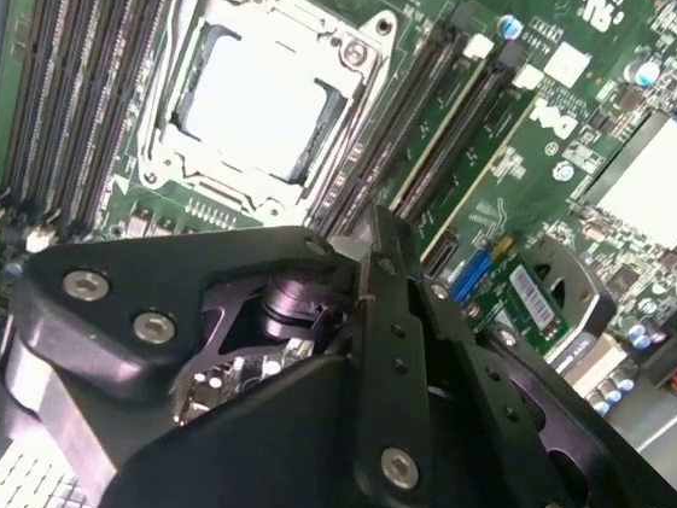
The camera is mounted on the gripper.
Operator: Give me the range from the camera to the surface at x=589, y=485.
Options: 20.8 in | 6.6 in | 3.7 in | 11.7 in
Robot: 3.7 in
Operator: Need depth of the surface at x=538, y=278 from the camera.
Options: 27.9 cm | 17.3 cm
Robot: 17.3 cm
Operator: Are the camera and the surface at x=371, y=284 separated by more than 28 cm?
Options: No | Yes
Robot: No
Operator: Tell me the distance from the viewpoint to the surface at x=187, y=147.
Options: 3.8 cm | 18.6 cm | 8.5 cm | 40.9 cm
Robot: 18.6 cm
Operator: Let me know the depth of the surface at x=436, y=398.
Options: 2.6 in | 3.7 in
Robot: 3.7 in
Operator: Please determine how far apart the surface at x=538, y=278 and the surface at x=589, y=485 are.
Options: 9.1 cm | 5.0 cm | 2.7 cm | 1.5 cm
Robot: 9.1 cm
